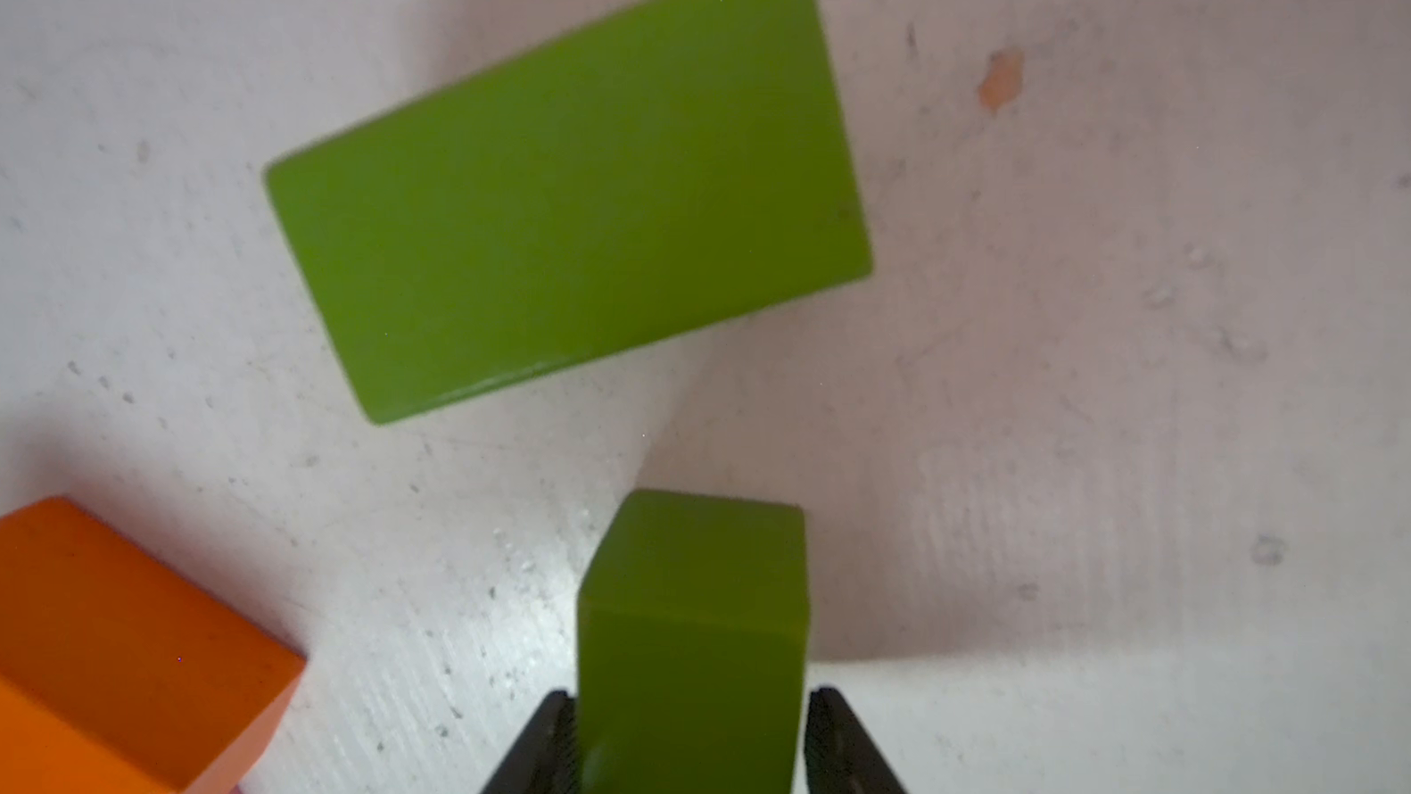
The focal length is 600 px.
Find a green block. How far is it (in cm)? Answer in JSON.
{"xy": [691, 590], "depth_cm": 7.8}
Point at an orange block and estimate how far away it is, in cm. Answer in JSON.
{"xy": [66, 664], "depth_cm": 10.0}
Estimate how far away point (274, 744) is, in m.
0.132
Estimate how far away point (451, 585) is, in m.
0.113
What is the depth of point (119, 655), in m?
0.105
